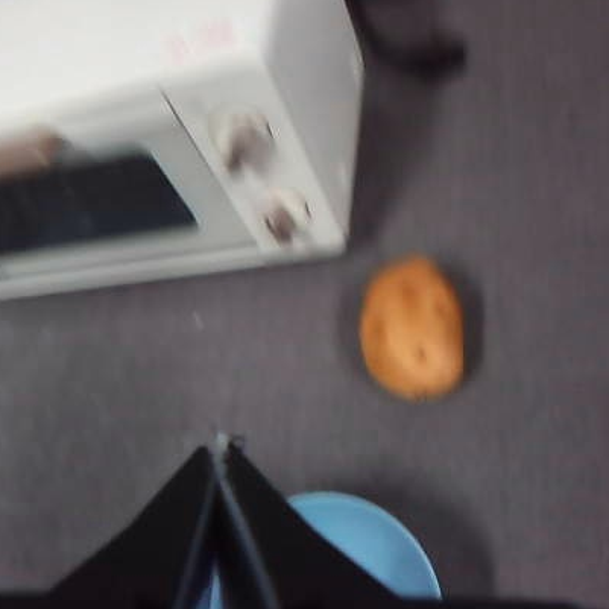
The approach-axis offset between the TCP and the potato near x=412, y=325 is 266mm.
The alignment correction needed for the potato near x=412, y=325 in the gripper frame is 115mm to the right and 73mm down.
